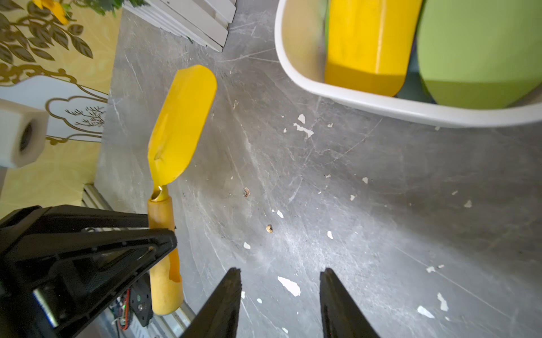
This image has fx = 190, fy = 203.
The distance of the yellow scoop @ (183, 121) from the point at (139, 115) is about 12.3 inches.
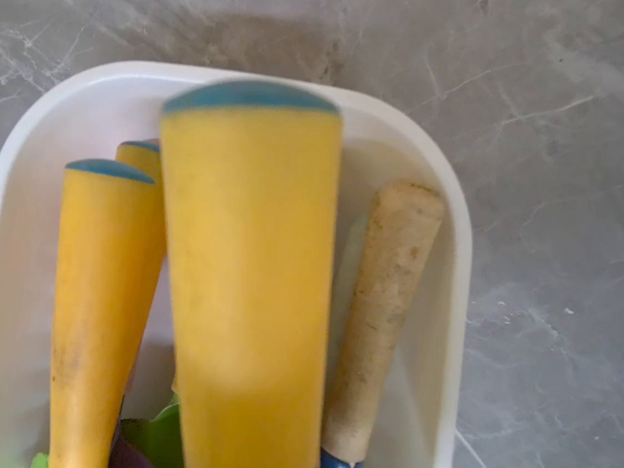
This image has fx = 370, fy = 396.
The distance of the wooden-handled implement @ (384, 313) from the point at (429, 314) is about 0.6 inches.
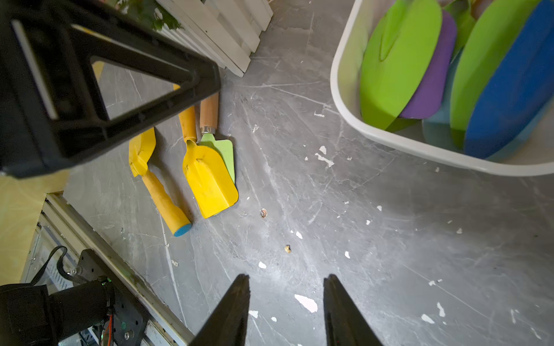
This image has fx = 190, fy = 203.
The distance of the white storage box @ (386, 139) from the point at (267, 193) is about 5.9 inches.
